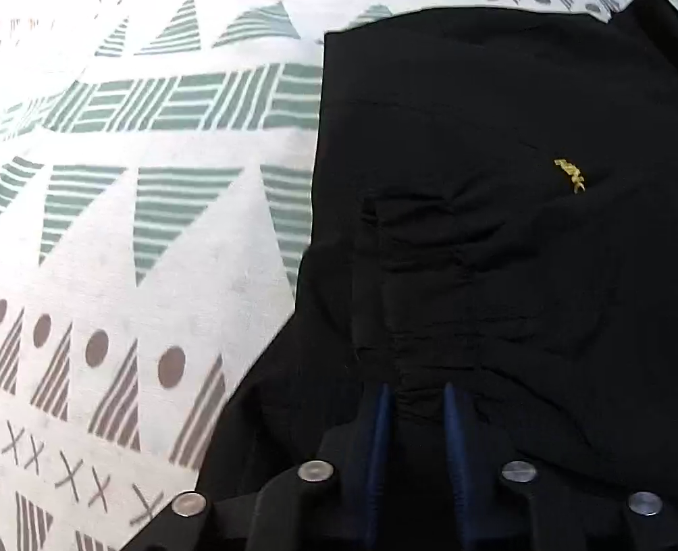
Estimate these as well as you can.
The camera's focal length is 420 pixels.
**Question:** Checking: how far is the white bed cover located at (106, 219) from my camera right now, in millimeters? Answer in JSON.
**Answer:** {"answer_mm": 208}

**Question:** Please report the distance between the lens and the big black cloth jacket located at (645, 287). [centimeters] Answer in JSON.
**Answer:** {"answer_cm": 12.5}

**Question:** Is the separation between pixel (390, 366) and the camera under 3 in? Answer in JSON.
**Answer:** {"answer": false}

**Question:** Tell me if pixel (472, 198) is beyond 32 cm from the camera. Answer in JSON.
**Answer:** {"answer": false}

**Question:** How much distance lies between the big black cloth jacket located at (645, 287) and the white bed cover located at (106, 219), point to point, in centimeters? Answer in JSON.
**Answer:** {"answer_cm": 26.5}

